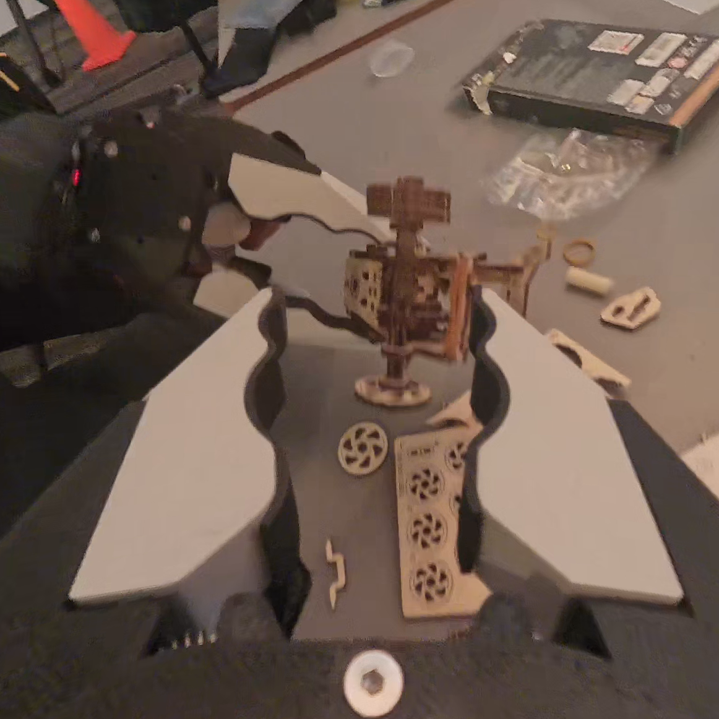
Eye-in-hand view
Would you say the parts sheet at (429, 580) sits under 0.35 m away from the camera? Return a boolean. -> True
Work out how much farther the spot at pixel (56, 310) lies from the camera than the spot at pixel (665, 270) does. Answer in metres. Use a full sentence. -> From the camera, the spot at pixel (56, 310) is more distant than the spot at pixel (665, 270) by 0.053 m.
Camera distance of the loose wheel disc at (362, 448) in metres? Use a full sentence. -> Along the camera's viewing axis, the loose wheel disc at (362, 448) is 0.303 m out.
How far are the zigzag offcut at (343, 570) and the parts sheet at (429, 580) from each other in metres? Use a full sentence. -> As the crow flies, the zigzag offcut at (343, 570) to the parts sheet at (429, 580) is 0.046 m.
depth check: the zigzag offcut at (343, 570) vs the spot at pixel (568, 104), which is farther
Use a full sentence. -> Of the zigzag offcut at (343, 570) and the spot at pixel (568, 104), the more distant from the viewpoint is the spot at pixel (568, 104).
